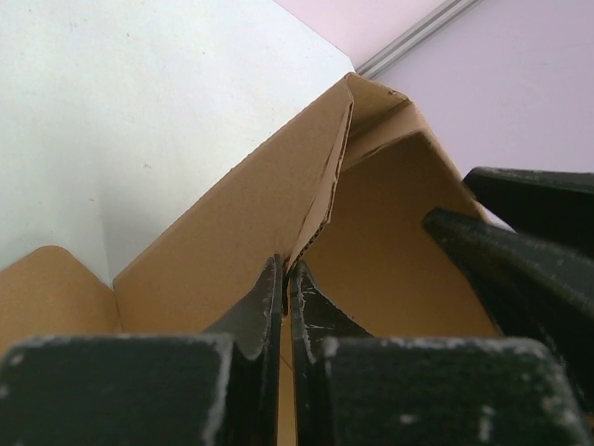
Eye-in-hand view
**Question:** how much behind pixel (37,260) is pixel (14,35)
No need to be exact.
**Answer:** 5 centimetres

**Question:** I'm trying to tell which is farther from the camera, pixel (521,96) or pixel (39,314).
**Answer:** pixel (521,96)

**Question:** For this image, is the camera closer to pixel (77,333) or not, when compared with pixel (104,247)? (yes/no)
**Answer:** yes

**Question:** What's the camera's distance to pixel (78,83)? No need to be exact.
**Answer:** 27 centimetres

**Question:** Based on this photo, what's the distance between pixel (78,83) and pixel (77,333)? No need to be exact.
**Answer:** 18 centimetres

